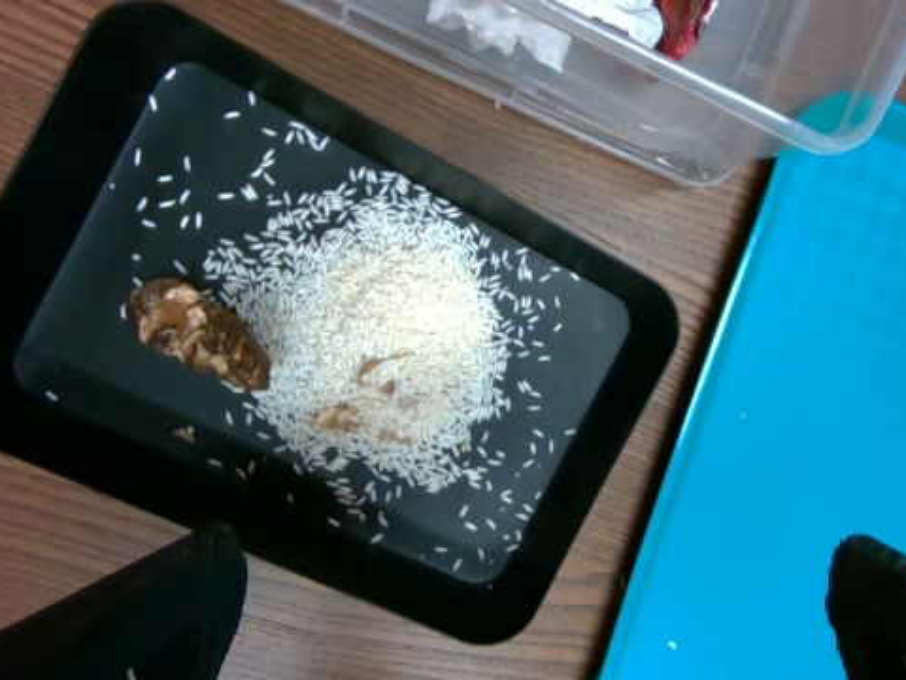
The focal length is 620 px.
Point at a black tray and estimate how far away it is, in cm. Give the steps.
Location: (36, 342)
Endpoints: (5, 188), (589, 502)
Size in the image = √((589 - 5)² + (502 - 188)²) = 663 px
Physical size ≈ 27.0 cm
Depth = focal length × physical size / size in the image = 620 × 27.0 / 663 = 25.2 cm
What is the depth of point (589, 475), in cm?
29.8
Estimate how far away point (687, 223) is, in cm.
32.0
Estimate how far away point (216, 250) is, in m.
0.278
